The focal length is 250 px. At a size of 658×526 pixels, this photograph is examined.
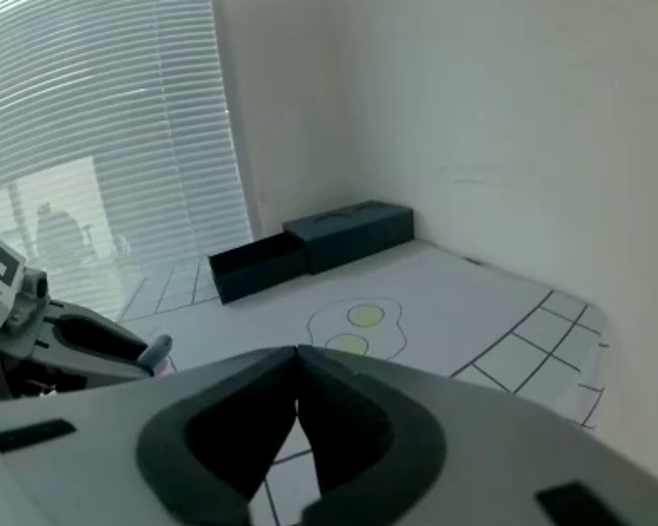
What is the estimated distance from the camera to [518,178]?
0.953ft

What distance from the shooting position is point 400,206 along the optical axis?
493mm

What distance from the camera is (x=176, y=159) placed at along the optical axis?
500 mm

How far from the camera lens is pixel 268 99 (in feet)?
1.674

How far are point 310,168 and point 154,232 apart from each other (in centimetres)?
42.3

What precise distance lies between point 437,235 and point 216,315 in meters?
0.399

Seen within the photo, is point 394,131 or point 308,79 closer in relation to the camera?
point 394,131

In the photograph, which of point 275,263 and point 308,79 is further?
point 308,79

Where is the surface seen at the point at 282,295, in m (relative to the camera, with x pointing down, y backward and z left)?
(0.051, -0.385, 0.071)

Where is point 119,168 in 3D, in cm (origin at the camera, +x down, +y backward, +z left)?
(-21.2, -45.1, 49.2)

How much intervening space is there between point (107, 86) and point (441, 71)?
709mm

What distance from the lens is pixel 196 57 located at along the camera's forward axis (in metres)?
0.430

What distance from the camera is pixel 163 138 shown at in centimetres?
47.0

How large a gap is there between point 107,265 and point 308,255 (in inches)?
20.94

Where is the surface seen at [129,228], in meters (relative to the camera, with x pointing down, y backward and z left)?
(-0.072, -0.504, 0.484)

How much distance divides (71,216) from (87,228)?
0.055m

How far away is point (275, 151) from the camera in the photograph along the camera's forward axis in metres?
0.558

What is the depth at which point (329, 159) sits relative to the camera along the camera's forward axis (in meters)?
0.611

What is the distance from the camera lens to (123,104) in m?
0.402

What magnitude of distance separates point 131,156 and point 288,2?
557 millimetres

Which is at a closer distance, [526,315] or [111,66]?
[526,315]
